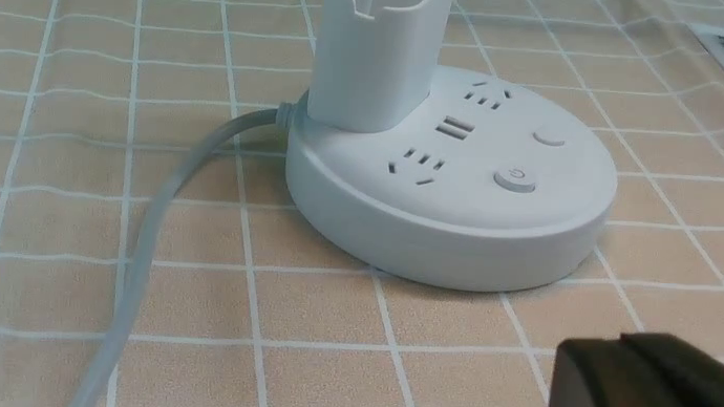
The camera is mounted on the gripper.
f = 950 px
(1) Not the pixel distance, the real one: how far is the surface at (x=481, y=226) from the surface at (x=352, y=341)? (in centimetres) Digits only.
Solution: 6.5
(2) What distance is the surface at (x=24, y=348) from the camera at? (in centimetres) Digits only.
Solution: 30.8
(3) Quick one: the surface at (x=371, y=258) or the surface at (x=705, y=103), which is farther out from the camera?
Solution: surface at (x=705, y=103)
